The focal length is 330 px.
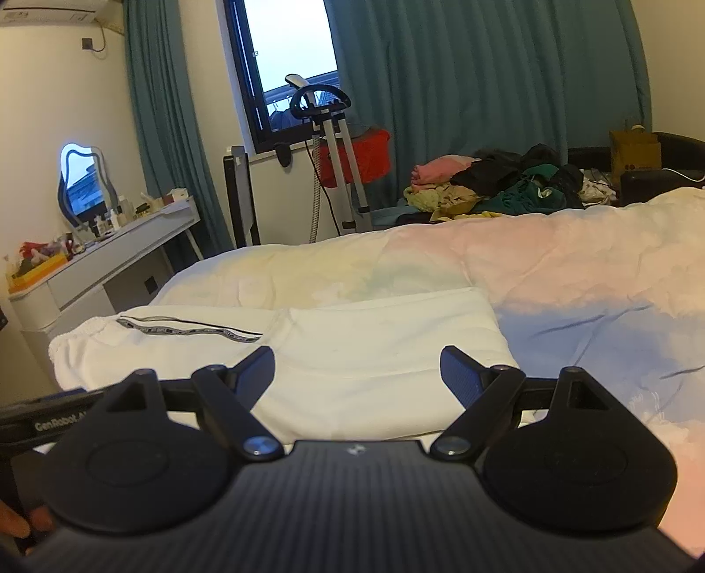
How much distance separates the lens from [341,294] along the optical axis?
53.2cm

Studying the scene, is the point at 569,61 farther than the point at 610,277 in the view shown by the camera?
Yes

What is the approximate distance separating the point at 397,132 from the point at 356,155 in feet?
1.307

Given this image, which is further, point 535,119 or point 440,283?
point 535,119

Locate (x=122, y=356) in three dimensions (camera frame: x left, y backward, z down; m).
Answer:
(0.386, -0.422, 0.130)

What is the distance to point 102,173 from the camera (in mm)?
1505

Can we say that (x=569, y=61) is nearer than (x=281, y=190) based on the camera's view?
Yes

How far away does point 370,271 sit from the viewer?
0.565 metres

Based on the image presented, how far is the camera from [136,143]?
1.795 meters

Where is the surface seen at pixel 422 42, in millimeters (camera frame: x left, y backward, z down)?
(-307, -1279, -1136)

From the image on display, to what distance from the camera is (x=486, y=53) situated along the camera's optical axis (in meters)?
1.217

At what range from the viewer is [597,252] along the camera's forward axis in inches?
16.58

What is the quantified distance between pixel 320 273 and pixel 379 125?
46.54 inches

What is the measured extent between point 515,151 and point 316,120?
99.6cm

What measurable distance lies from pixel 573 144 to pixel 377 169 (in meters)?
1.032

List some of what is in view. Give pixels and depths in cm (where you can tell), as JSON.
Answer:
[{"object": "white dressing table", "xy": [110, 260], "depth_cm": 116.6}, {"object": "garment steamer stand", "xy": [339, 163]}, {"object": "bed cover", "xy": [573, 300], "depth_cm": 37.0}]

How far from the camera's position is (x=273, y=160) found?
180.8cm

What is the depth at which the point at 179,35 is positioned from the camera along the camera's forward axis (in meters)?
1.465
